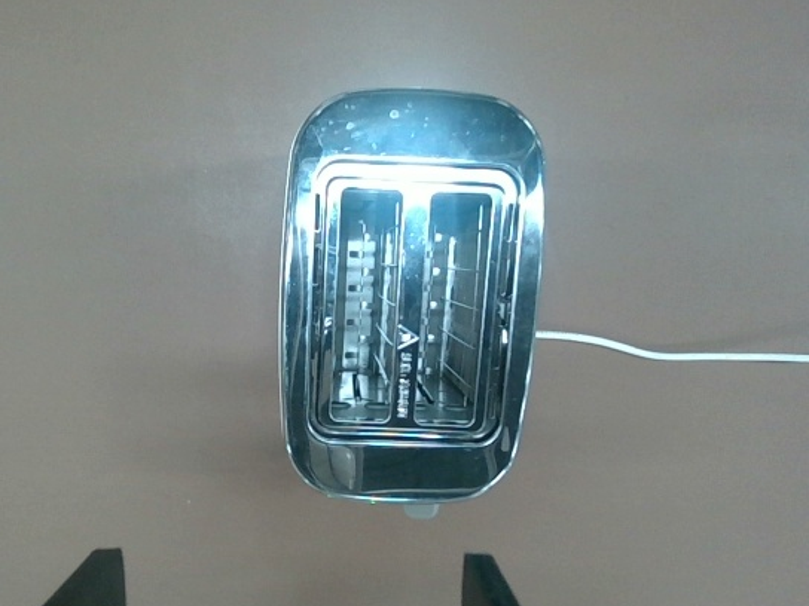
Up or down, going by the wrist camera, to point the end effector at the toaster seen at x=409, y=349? Up
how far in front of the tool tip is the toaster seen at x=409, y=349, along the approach 190 mm
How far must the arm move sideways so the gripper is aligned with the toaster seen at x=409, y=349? 56 mm to the right
